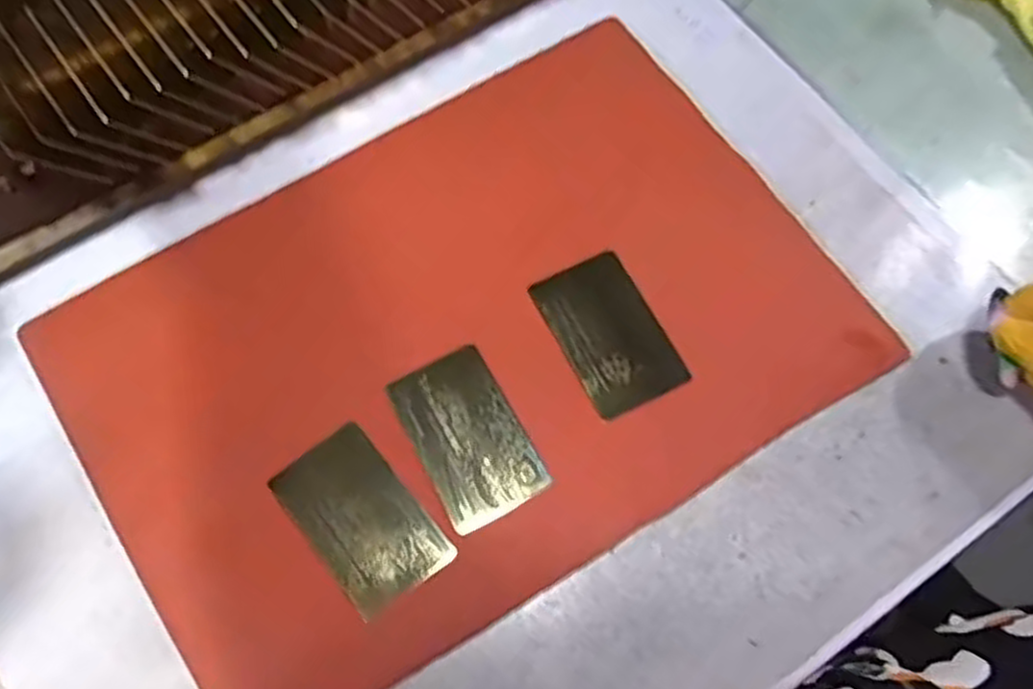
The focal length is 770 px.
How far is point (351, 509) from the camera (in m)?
0.372
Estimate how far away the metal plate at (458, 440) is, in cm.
38.5
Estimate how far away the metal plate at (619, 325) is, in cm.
40.2
